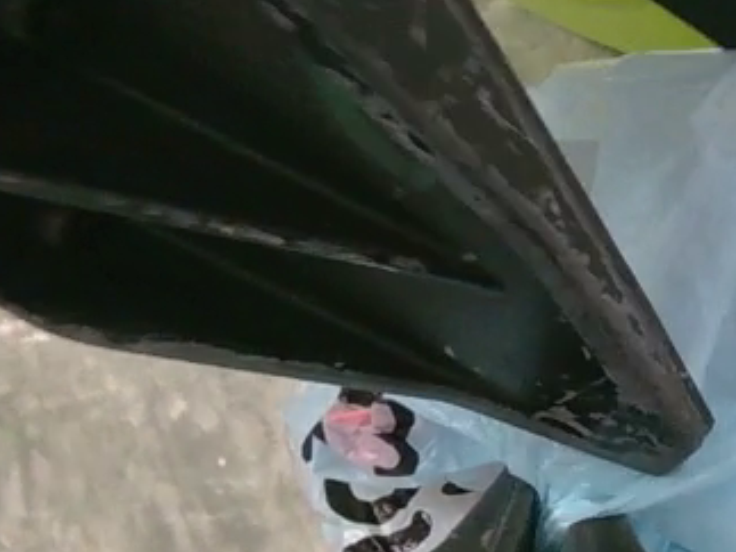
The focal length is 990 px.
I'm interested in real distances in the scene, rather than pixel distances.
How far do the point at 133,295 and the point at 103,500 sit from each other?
314 millimetres

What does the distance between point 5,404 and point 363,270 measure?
15.35 inches

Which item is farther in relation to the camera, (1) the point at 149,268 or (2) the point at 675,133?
(2) the point at 675,133

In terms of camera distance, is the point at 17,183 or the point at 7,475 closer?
the point at 17,183

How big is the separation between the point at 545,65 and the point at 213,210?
0.284 meters

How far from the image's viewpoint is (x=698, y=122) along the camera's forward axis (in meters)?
0.145

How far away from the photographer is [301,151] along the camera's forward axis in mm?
100

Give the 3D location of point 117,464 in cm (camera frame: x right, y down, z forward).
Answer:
(-9.5, 7.5, 41.2)

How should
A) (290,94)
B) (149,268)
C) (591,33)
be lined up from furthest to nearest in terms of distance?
1. (591,33)
2. (149,268)
3. (290,94)

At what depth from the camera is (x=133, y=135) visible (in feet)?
0.337

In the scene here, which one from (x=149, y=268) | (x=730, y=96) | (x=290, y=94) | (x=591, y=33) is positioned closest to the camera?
(x=290, y=94)

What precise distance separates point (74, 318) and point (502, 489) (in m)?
0.057

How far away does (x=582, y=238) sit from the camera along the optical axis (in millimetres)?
94

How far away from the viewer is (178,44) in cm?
9.7

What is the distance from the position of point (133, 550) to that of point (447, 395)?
11.92 inches

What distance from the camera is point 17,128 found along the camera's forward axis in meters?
0.100

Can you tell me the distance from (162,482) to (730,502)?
0.981 ft

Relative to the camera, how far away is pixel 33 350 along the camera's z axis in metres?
0.469

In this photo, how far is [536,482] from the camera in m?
0.134

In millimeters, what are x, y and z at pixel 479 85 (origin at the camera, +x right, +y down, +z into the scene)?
(10, -16, 85)

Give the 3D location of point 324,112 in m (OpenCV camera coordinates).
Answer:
(-0.003, -0.015, 0.095)

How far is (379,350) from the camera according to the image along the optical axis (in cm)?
11.8

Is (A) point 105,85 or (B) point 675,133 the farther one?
(B) point 675,133
